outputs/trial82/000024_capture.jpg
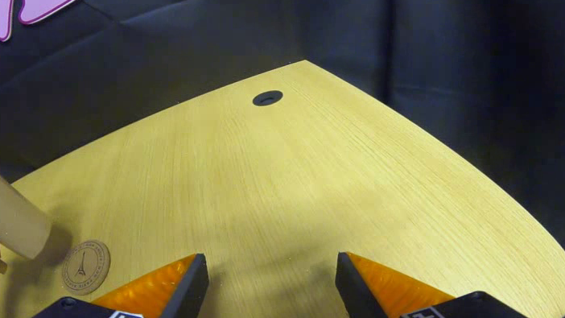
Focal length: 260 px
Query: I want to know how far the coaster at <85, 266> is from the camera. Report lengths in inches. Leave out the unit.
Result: 8.2
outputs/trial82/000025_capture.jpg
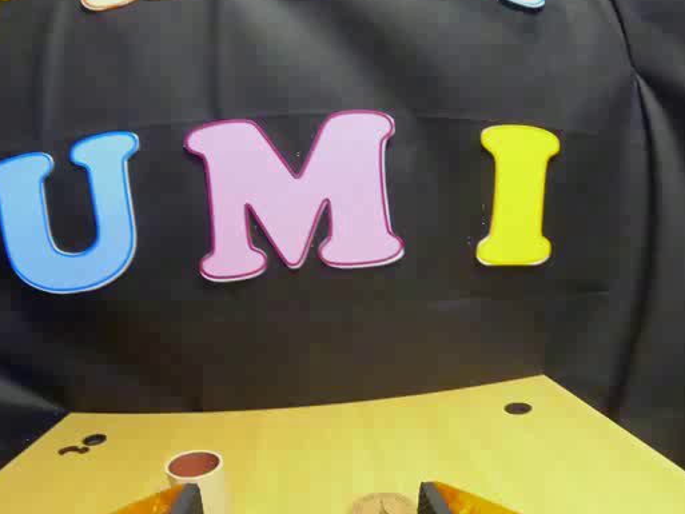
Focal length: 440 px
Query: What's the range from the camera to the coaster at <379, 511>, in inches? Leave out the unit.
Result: 18.2
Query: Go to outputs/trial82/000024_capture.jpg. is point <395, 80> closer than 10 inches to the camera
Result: no
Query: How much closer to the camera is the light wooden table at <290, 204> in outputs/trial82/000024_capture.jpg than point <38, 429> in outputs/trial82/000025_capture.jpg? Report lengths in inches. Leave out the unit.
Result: 18.6
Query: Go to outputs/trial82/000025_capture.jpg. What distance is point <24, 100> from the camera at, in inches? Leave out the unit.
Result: 22.6
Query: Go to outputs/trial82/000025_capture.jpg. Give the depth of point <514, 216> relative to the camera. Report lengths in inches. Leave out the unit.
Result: 30.9
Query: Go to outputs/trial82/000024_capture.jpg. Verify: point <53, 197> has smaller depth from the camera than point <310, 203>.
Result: no
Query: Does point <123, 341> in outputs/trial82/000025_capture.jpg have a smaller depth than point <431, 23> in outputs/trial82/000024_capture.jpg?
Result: no
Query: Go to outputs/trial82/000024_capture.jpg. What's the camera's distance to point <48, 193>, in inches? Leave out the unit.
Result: 13.6
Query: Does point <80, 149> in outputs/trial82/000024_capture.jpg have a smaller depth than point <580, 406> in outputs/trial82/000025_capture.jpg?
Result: yes
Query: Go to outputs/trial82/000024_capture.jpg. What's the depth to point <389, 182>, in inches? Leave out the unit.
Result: 9.2
